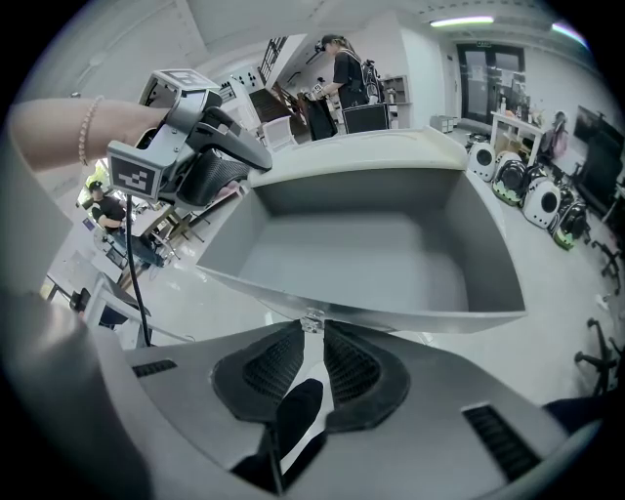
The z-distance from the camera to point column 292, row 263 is 0.145 metres.
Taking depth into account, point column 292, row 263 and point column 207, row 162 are 0.174 metres apart.
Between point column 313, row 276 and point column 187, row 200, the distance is 0.175 metres.
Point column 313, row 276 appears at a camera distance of 0.134 metres.
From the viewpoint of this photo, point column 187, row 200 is 0.140 metres away.
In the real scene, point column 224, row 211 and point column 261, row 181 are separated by 2.638 metres, point to point.
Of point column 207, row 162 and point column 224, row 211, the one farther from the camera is point column 224, row 211.
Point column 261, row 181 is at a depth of 0.171 metres.
